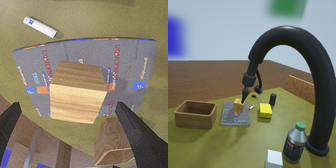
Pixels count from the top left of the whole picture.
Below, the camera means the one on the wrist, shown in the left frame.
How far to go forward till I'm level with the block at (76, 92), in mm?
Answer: 14 millimetres.
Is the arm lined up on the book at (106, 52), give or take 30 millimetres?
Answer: No.
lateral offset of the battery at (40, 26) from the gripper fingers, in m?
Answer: Left: 0.032 metres.
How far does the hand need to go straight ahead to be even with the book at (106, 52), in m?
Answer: 0.055 metres.
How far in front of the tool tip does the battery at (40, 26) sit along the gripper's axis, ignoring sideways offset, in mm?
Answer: 62 millimetres.
